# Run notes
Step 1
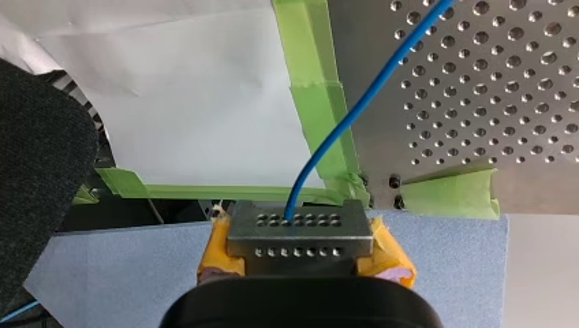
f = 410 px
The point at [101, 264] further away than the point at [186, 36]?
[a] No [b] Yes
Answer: b
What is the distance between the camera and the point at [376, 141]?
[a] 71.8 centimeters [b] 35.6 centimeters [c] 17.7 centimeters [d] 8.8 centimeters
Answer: b
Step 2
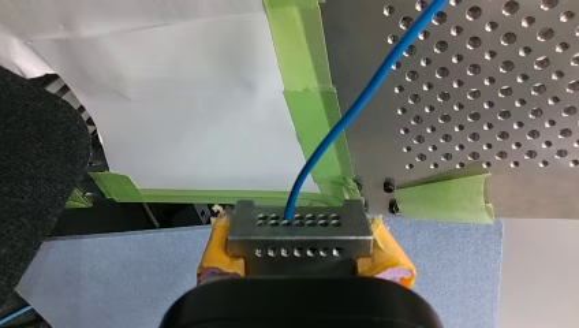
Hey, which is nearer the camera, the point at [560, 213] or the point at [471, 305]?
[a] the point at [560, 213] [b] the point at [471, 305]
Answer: a
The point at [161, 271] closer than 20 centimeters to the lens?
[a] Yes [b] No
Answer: b
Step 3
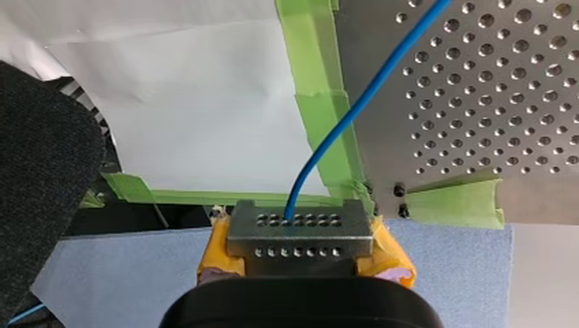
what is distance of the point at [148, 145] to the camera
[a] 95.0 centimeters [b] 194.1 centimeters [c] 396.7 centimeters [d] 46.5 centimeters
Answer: d
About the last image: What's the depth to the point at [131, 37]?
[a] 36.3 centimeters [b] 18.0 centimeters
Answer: a
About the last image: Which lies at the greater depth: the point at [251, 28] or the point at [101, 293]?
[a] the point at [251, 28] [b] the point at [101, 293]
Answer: b
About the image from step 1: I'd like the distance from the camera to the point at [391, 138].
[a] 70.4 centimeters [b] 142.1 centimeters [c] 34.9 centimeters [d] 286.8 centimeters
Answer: c
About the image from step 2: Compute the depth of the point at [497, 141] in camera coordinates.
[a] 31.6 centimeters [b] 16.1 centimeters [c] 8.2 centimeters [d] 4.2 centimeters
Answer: a
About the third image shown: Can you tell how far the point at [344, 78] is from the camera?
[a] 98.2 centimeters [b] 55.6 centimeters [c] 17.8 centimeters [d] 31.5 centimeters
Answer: d
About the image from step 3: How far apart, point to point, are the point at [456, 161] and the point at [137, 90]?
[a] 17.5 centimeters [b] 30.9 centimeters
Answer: b
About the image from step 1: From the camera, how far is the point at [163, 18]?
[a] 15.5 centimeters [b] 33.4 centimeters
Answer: b
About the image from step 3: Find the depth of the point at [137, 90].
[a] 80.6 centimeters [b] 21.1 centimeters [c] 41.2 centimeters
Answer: c
